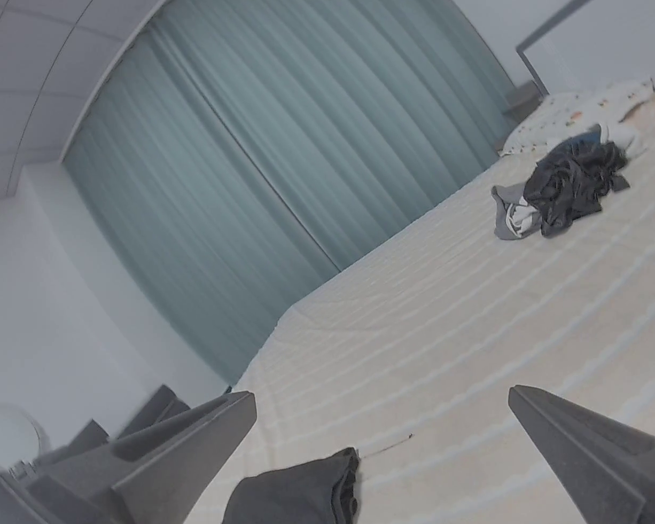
Q: Need depth of the surface at (177, 282) from the camera. Report lengths in feet. Answer in JSON.
A: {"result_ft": 7.5}
Q: Order the surface at (163, 155) and the surface at (165, 267) by distance to the camera: which is closest? Answer in JSON.
A: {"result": "surface at (163, 155)"}
Q: Could you check which is nearer to the camera, the surface at (355, 117) or the surface at (189, 154)? Answer in JSON.
A: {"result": "surface at (355, 117)"}
Q: I'm wondering how far the surface at (177, 282) is from the surface at (165, 267). Report lengths in feet. Answer in JSON.
A: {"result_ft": 0.5}
Q: What's the camera depth reading for the surface at (460, 125) in feet? Answer in JSON.
A: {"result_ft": 4.9}
Q: Estimate depth: the surface at (462, 172). Report lengths in feet. Answer in JSON.
A: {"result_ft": 5.2}
